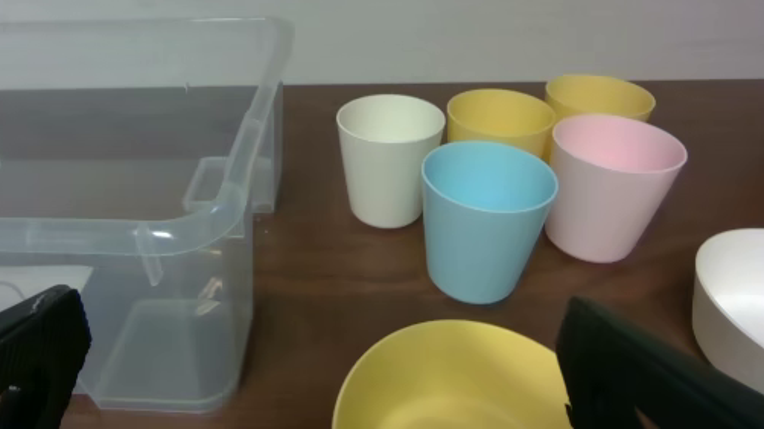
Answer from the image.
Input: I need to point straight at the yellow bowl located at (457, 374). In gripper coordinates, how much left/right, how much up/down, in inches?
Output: You'd move 2.8 in right and 5.3 in down.
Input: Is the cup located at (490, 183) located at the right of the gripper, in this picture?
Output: Yes.
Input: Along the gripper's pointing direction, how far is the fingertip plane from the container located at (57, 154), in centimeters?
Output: Something like 34.7 cm.
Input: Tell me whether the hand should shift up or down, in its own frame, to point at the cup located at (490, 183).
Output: For pointing at the cup located at (490, 183), the required vertical shift in the gripper's frame is down.
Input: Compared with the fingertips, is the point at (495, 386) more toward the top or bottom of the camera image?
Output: The point at (495, 386) is closer to the bottom edge than the fingertips.
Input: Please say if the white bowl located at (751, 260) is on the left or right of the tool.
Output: Should be right.
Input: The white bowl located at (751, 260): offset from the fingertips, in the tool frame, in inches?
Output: Shift 10.1 in right, 4.2 in down and 6.6 in forward.
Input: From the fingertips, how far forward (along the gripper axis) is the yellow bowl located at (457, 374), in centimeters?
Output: That'd be 10.8 cm.
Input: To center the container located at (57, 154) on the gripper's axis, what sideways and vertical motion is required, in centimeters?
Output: The alignment correction needed for the container located at (57, 154) in the tool frame is 24.5 cm left and 12.2 cm down.
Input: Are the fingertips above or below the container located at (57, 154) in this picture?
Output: In the picture, the fingertips are below the container located at (57, 154).
